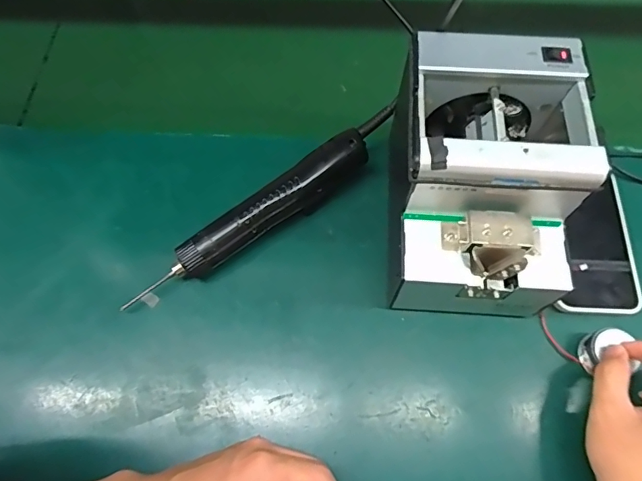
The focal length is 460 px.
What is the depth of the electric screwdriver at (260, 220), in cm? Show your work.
Opposite edges: (123, 311), (365, 141)
Real size across the line of sight ≈ 27.0 cm
Apparent size = √((365 - 123)² + (311 - 141)²) = 296 px
Depth = focal length × real size / apparent size = 460 × 27.0 / 296 = 42.0 cm
